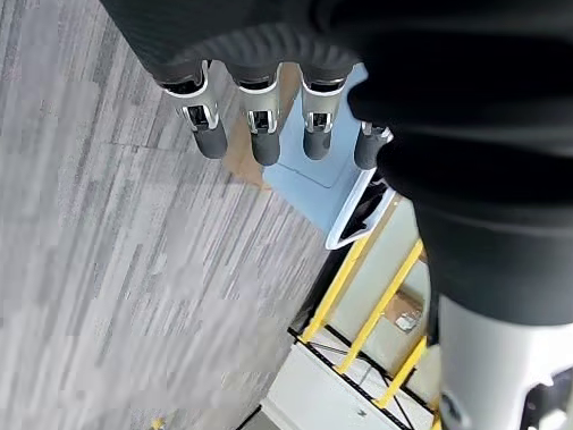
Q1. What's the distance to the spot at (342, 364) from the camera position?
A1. approximately 236.8 cm

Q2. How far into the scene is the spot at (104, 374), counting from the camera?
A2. approximately 109.7 cm

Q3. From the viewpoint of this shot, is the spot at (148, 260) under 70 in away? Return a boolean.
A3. true

